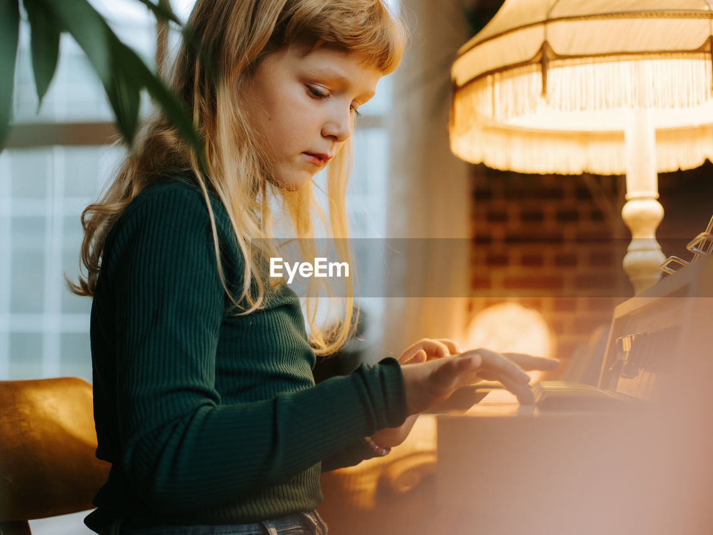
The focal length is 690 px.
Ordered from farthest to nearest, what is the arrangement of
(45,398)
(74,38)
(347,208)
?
(347,208)
(45,398)
(74,38)

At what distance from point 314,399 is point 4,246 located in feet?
8.20

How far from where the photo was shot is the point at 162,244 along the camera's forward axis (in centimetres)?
61

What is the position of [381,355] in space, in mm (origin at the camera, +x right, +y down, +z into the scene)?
(95, 333, 2583)

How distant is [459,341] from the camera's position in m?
2.79

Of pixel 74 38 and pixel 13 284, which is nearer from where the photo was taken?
pixel 74 38

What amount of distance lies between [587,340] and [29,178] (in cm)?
233

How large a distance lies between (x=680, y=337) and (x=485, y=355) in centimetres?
18

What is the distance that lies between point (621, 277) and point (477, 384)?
231cm

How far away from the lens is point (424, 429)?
134cm

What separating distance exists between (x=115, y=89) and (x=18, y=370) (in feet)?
8.62

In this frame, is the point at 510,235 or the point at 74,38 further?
the point at 510,235

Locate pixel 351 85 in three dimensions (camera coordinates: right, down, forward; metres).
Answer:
(-0.01, -0.21, 0.79)

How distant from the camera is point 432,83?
2.75 metres

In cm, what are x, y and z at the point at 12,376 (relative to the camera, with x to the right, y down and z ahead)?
(-134, 42, 270)

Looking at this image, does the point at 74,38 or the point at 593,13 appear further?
the point at 593,13

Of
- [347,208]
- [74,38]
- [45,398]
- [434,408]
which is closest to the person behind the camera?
[74,38]

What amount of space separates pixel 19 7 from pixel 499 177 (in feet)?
8.89

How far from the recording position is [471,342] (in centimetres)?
276

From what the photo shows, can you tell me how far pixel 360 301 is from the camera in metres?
2.63

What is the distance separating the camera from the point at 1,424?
1.03 m

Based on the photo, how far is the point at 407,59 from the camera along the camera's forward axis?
2774mm

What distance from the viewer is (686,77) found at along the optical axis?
3.84 ft
